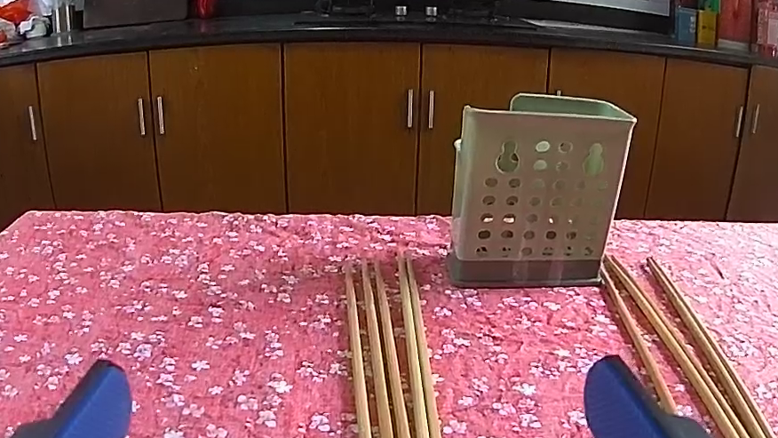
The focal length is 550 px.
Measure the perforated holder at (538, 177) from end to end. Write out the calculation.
Real size ≈ 15.6 cm
Edges: (535, 285), (548, 96)
Size in the image = √((548 - 535)² + (285 - 96)²) = 189 px
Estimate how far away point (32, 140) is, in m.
1.472
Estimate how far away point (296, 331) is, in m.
0.371
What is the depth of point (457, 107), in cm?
152.1
